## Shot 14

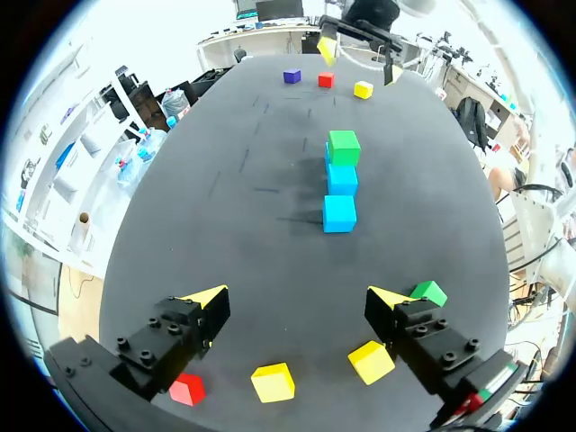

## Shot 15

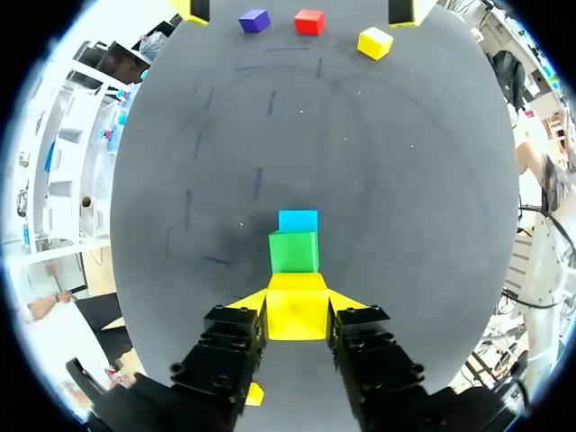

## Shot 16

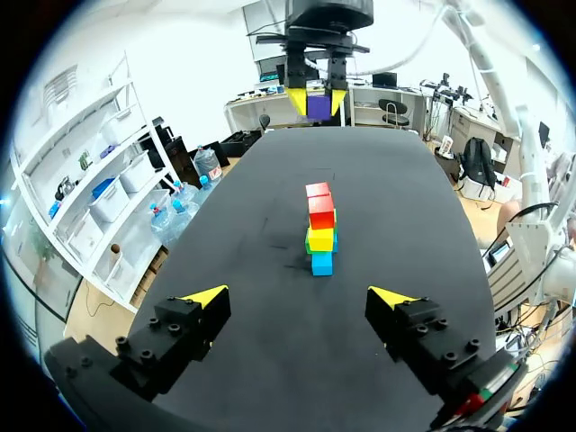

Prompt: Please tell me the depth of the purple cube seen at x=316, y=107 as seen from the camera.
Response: 196 mm.

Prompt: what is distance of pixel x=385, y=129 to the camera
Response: 695 mm.

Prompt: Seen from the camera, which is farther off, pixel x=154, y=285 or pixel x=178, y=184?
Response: Pixel x=178, y=184.

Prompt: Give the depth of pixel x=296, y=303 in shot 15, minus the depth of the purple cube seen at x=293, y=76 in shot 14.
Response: -259 mm.

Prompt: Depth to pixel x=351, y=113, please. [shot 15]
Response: 165 mm.

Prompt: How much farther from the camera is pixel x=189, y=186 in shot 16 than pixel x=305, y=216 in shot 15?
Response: 1217 mm.

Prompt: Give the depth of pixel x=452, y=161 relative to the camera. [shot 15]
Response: 152 mm.

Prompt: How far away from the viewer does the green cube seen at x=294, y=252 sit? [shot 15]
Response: 120 mm.

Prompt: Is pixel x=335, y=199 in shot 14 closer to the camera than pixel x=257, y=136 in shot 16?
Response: Yes.

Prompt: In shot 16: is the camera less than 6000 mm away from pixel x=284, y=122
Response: Yes.

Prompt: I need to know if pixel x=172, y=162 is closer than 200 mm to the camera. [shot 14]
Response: No.

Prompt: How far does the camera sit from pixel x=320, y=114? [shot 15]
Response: 169 mm.

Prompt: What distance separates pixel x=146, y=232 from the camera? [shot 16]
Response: 1310 mm.

